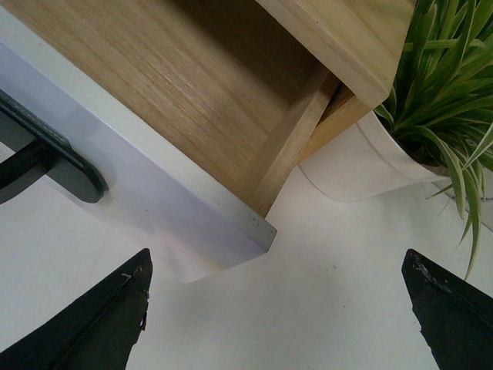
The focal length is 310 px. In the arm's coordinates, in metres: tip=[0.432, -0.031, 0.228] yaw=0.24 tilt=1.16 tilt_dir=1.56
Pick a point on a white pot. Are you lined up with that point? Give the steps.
White pot: at (362, 165)
Going straight down, the gripper lands at: (137, 327)
Error right in the picture ≈ 0.176 m
Error up in the picture ≈ 0.159 m
Picture right, in the arm's axes = (cos(yaw), sin(yaw)) = (cos(0.24), sin(0.24)) = (0.971, 0.238)
Picture up, in the arm's axes = (-sin(yaw), cos(yaw)) = (-0.238, 0.971)
Move = error right * picture right + error up * picture up = 0.176 * (0.971, 0.238) + 0.159 * (-0.238, 0.971) = (0.133, 0.196) m
Target = tip + move = (0.432, -0.031) + (0.133, 0.196) = (0.565, 0.165) m
Distance to move = sqrt(0.133^2 + 0.196^2) = 0.237 m
Lined up (within 0.02 m)? 0.237 >= 0.02, so no
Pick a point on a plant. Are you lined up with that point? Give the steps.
Plant: at (451, 92)
Going straight down, the gripper lands at: (137, 327)
Error right in the picture ≈ 0.195 m
Error up in the picture ≈ 0.188 m
Picture right, in the arm's axes = (cos(yaw), sin(yaw)) = (cos(0.24), sin(0.24)) = (0.971, 0.238)
Picture up, in the arm's axes = (-sin(yaw), cos(yaw)) = (-0.238, 0.971)
Move = error right * picture right + error up * picture up = 0.195 * (0.971, 0.238) + 0.188 * (-0.238, 0.971) = (0.145, 0.229) m
Target = tip + move = (0.432, -0.031) + (0.145, 0.229) = (0.577, 0.198) m
Distance to move = sqrt(0.145^2 + 0.229^2) = 0.271 m
Lined up (within 0.02 m)? 0.271 >= 0.02, so no
